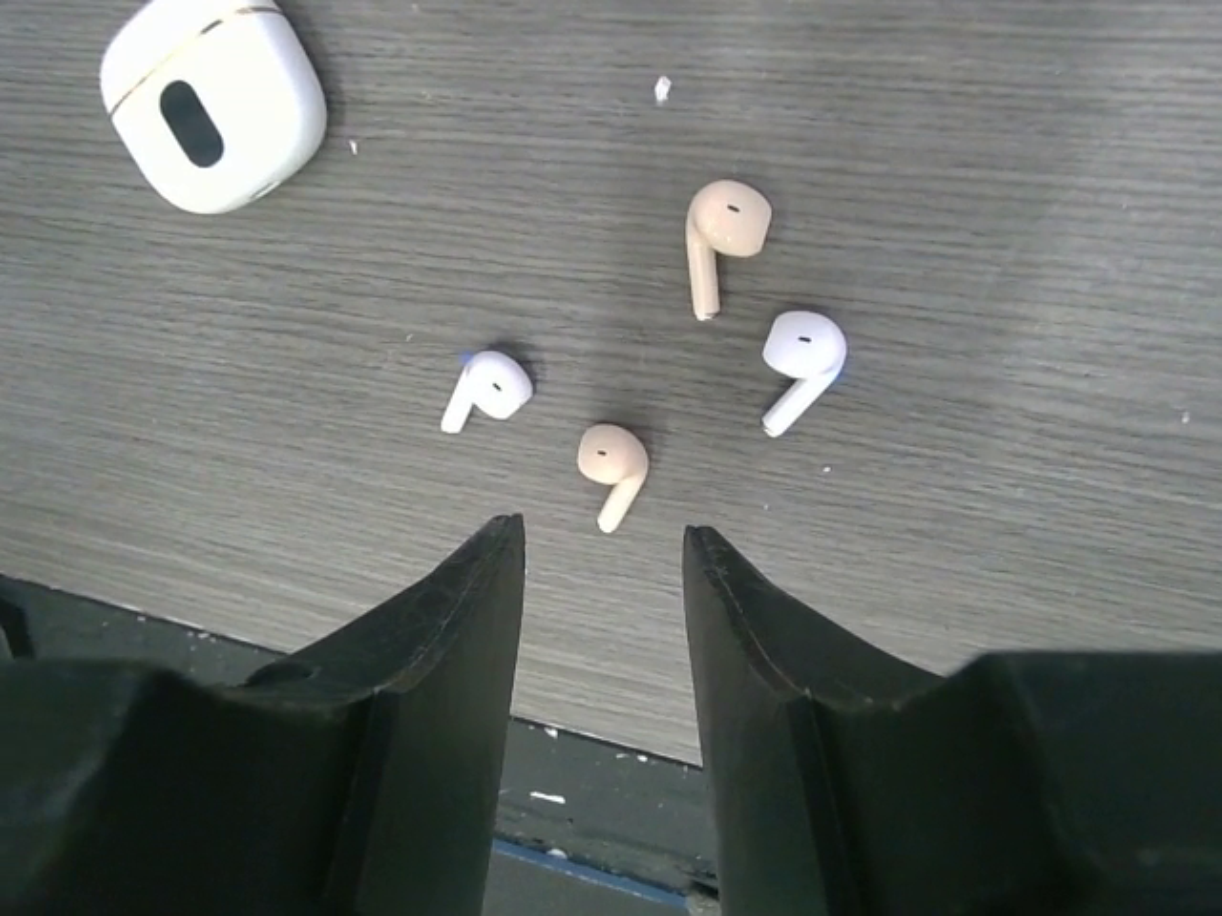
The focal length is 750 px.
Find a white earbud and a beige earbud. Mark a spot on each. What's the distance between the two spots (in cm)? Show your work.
White earbud: pixel (808, 348), depth ≈ 16.3 cm
Beige earbud: pixel (728, 214), depth ≈ 15.8 cm
Gap across the image ≈ 3.3 cm
Depth gap = 16.3 − 15.8 = 0.5 cm
Distance = √(gap across the image² + depth gap²) = √(3.3² + 0.5²) = 3.3 cm
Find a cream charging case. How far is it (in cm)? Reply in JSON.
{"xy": [214, 104], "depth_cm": 16.9}
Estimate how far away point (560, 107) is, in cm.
17.1
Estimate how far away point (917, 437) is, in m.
0.176
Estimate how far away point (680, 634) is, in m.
0.216
